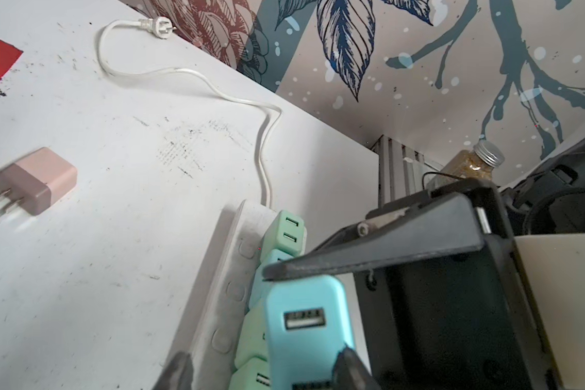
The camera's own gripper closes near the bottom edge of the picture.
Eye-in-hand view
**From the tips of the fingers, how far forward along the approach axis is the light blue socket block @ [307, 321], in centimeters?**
About 1.2 cm.

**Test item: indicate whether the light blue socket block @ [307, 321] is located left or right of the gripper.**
Right.

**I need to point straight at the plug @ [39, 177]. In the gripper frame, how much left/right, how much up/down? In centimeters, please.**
18.7 cm left, then 5.3 cm down.

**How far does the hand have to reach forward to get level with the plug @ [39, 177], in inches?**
About 7.9 in.

